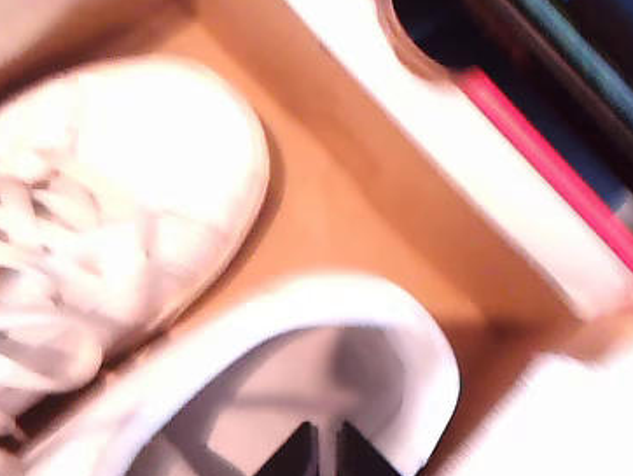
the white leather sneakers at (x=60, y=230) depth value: 23.9 cm.
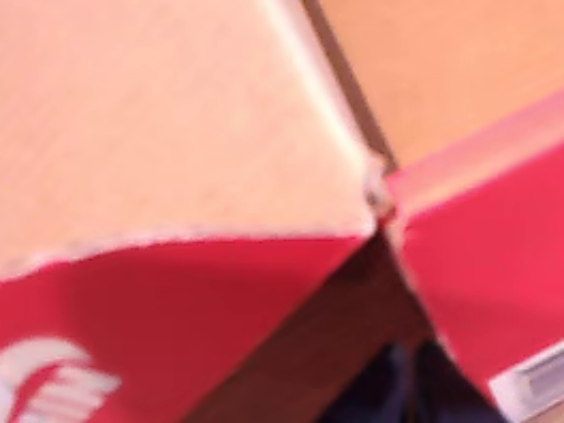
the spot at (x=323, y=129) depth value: 10.5 cm.
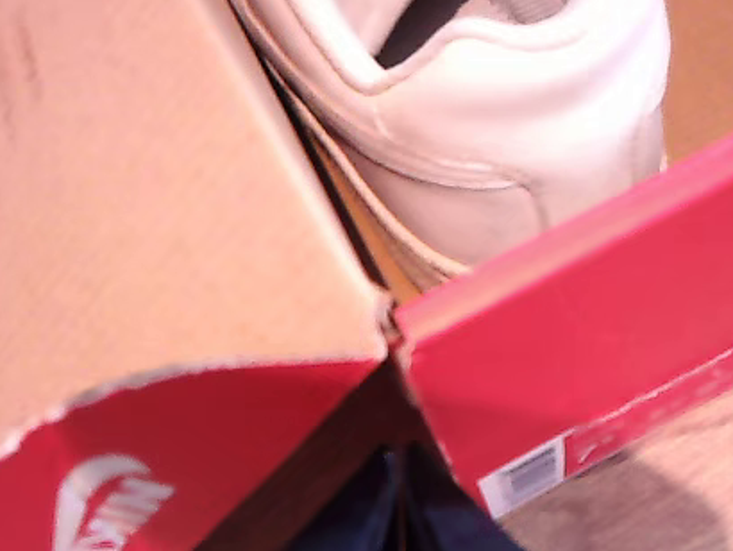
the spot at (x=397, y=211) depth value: 18.1 cm.
